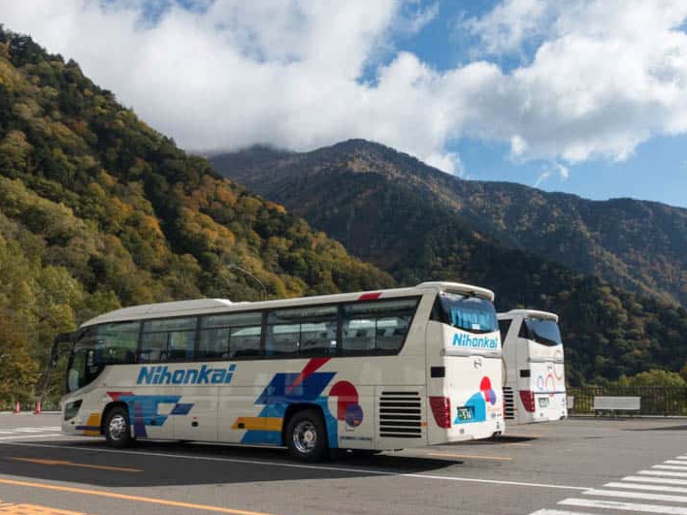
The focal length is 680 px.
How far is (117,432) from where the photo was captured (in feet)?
54.1

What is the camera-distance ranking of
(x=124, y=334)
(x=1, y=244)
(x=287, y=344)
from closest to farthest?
1. (x=287, y=344)
2. (x=124, y=334)
3. (x=1, y=244)

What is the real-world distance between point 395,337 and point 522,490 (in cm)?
358

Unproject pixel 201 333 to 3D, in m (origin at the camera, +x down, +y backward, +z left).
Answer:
(1.64, -15.27, 3.06)

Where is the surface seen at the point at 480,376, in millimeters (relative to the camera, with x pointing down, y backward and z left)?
(2209, -12551, -2552)

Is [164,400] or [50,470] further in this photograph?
[164,400]

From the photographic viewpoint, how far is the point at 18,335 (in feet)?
171

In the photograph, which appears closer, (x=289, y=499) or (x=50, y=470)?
(x=289, y=499)

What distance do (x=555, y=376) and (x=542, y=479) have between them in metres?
9.30

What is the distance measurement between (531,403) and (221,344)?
8.45 m

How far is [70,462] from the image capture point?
13648mm

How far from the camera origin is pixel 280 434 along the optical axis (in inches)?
527

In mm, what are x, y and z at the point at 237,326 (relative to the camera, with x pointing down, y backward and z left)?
(1436, -14615, 2194)

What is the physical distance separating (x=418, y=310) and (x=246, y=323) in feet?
13.7

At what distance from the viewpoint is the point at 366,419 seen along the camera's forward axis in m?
12.2

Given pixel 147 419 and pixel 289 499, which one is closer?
pixel 289 499

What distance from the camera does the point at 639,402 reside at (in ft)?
95.1

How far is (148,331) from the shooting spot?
53.7 feet

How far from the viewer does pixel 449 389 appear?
38.2ft

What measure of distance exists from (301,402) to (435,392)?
2.81 m

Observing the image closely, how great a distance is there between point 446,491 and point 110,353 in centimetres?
1040

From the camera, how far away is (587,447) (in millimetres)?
15754

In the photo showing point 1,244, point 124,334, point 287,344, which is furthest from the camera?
point 1,244
